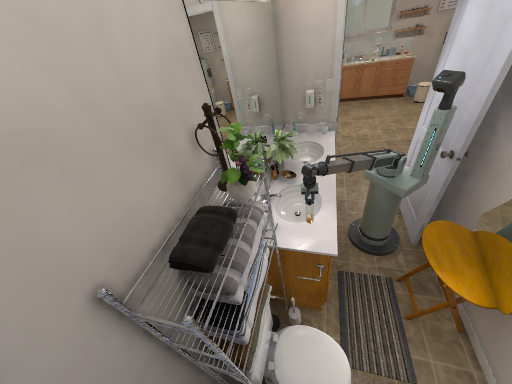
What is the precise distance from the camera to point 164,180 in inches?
25.69

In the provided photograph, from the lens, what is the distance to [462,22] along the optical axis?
1463mm

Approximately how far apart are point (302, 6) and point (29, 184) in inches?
87.99

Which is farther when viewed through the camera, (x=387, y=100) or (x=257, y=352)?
(x=387, y=100)

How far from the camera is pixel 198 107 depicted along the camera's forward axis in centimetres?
80.8

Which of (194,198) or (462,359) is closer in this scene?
(194,198)

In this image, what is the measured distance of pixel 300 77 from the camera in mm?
2110

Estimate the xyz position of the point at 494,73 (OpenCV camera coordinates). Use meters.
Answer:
(1.321, -0.656, 1.157)

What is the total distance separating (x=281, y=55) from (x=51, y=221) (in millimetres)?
2236

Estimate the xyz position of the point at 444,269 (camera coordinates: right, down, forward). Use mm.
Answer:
(1124, 462, 1246)

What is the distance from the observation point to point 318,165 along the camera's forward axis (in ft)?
3.67

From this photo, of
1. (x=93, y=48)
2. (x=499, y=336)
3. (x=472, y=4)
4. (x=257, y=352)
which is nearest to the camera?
(x=93, y=48)

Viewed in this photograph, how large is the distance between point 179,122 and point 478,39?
6.178 feet

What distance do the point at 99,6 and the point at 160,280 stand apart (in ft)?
2.32

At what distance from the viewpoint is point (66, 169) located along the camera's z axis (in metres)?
0.40

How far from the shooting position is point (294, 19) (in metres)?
1.83

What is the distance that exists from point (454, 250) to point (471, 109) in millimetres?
901

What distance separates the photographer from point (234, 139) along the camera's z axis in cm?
64.8

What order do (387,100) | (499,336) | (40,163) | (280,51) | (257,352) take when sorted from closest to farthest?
(40,163) → (257,352) → (499,336) → (280,51) → (387,100)

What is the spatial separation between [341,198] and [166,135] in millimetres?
2544

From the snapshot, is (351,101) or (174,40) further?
(351,101)

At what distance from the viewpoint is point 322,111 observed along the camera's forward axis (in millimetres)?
2266

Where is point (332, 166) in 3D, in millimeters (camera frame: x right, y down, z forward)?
(424, -141, 1159)
